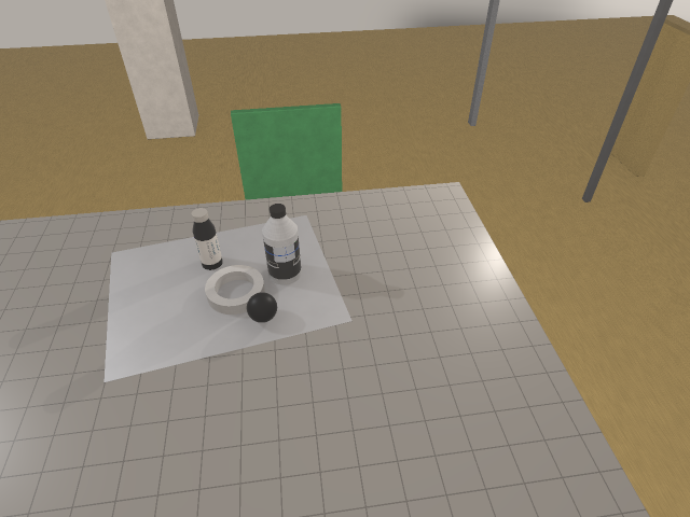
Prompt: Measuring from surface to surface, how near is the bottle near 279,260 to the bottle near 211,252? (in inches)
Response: 4.2 in.

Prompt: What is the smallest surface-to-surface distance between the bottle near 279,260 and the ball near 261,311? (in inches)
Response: 2.5 in.

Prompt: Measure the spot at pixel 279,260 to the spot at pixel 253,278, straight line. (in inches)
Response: 2.8 in.

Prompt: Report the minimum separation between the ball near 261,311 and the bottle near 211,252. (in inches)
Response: 5.9 in.

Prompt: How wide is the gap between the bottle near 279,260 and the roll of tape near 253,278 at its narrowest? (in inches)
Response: 0.7 in.

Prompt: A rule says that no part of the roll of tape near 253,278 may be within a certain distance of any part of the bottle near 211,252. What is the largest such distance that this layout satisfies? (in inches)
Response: 1.3 in.

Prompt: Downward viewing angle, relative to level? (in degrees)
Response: 42 degrees.

